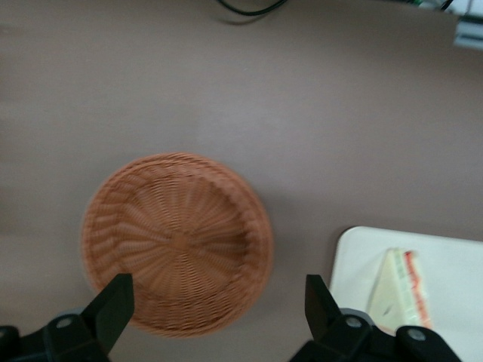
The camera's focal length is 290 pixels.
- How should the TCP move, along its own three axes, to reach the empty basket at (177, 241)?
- left 9.6 cm, down 9.6 cm, forward 31.6 cm
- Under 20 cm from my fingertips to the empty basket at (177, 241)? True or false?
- false
